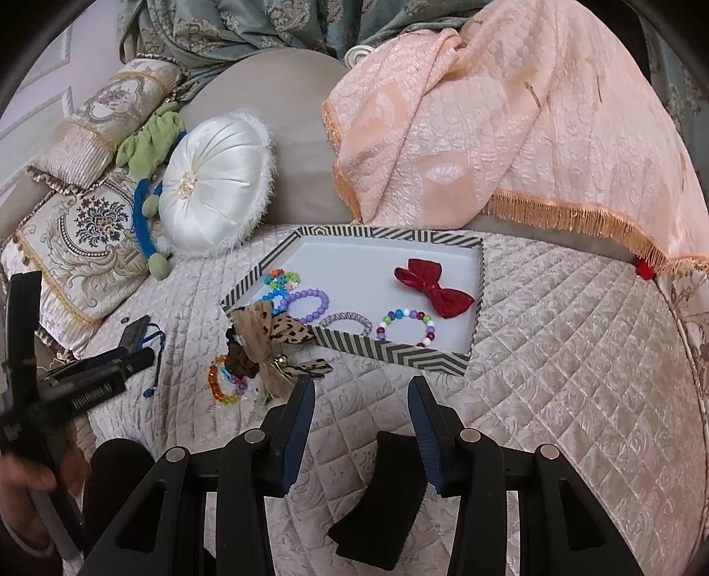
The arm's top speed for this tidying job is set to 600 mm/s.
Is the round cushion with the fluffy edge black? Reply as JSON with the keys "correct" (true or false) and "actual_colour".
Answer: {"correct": false, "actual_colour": "white"}
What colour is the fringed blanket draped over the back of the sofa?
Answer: The fringed blanket is a peachy pink.
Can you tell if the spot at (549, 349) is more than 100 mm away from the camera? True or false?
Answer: true
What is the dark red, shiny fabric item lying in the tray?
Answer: A bow
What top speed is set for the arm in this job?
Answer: The arm's top speed is set to 600 mm/s.
